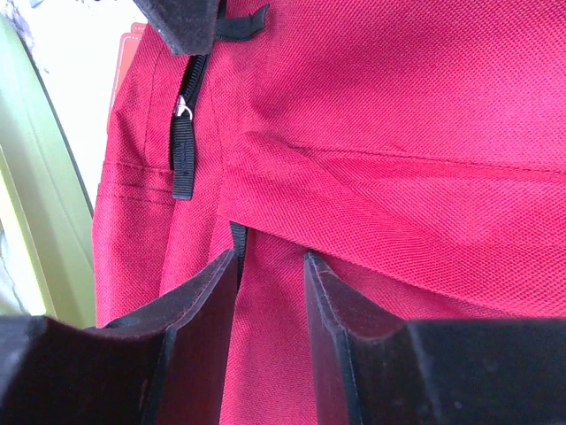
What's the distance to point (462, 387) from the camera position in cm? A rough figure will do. Looks like 3 centimeters.
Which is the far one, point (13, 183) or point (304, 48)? That's point (13, 183).
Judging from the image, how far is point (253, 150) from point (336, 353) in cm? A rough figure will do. That's roughly 11 centimeters.
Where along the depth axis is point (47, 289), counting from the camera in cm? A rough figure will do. About 18 centimeters.
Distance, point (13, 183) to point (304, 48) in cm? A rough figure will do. Straight line: 17 centimeters.
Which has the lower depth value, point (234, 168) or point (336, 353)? I'd say point (336, 353).
